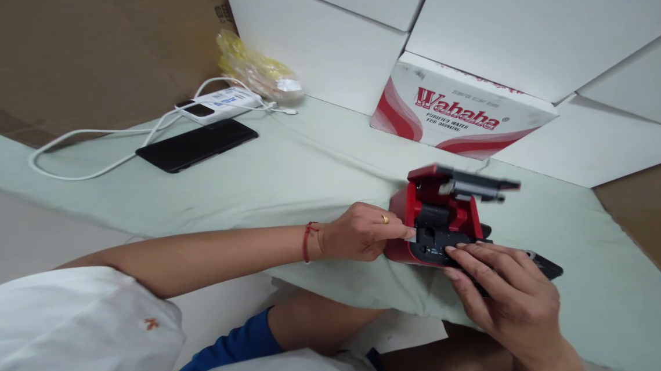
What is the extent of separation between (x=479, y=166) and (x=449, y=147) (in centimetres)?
10.6

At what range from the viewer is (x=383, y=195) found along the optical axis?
0.34 meters

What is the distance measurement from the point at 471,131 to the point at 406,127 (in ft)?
0.49

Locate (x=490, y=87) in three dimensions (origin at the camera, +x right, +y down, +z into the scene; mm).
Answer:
(301, -248, 292)

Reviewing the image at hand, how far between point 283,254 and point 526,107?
20.31 inches

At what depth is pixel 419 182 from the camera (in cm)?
26.2

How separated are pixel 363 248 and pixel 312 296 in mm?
214

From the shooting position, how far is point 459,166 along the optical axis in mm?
421

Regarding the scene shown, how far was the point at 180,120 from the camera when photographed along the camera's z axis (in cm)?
41.5

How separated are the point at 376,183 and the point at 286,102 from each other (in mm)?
341

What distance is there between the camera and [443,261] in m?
0.19

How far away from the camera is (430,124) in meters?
0.39

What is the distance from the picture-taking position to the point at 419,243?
204 mm

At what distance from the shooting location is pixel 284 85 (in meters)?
0.40

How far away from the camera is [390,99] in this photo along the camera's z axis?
372mm

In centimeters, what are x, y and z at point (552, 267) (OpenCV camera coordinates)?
(38.7, 19.2, 25.0)

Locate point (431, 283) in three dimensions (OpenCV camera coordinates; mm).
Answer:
(153, 198, 254)
